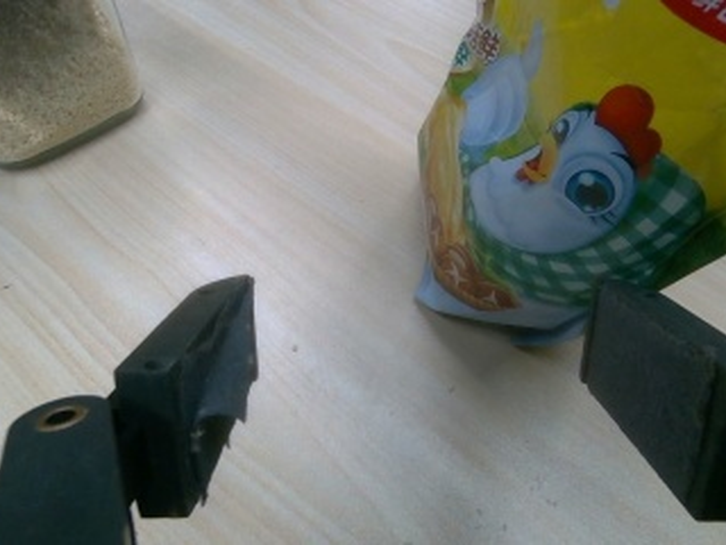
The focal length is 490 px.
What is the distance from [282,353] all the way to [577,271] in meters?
0.093

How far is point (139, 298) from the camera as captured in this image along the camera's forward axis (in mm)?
168

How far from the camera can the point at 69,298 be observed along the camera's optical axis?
0.167 meters

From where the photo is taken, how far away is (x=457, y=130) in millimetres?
141

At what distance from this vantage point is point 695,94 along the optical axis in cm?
7.6

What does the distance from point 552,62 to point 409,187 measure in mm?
108

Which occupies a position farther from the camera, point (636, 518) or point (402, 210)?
point (402, 210)

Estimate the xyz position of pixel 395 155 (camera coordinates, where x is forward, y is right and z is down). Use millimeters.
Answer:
(215, 15, -51)

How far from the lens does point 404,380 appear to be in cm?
15.6

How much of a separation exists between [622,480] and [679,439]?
85 millimetres

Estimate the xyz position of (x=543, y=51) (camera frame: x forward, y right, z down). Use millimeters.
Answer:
(102, 38, -47)

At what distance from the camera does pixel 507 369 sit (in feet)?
0.526

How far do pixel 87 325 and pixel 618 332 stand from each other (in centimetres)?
15.4

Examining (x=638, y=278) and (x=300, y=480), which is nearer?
(x=638, y=278)

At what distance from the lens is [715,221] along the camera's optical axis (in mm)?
90

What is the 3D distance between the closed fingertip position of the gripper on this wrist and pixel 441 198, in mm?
46

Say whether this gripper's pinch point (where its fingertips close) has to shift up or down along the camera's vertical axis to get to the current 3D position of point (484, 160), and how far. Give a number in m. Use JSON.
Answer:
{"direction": "up", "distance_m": 0.035}

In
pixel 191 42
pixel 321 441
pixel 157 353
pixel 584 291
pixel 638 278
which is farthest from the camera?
pixel 191 42

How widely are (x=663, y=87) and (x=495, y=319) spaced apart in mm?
83

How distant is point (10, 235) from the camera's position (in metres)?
0.181

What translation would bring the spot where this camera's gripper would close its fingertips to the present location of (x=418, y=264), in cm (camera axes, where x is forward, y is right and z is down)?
(7.1, 0.9, -0.9)

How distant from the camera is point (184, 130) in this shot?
0.217m

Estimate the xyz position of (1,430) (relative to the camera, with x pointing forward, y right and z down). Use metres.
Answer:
(0.141, -0.103, 0.045)

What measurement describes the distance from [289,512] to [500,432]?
6.5 centimetres

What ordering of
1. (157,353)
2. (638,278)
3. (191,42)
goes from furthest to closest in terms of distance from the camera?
(191,42), (638,278), (157,353)

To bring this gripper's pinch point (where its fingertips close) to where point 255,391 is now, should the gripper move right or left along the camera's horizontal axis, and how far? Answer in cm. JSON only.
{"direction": "left", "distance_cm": 4.4}

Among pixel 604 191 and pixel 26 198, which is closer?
pixel 604 191
